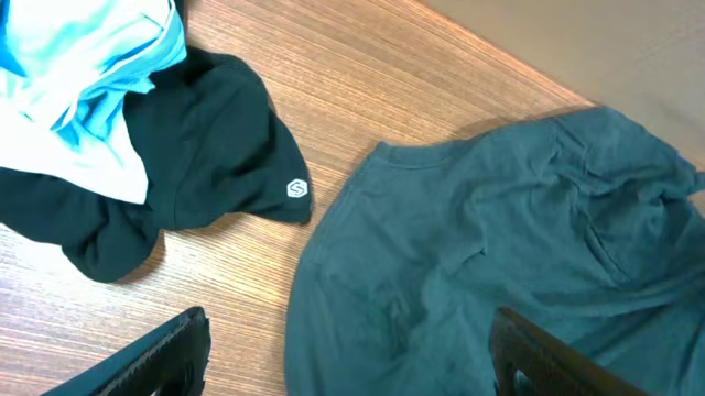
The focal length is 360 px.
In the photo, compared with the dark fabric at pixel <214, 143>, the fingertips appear lower.
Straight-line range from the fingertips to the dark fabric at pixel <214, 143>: 243 millimeters.
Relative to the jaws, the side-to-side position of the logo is 50 millimeters left.
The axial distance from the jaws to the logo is 229 millimeters.
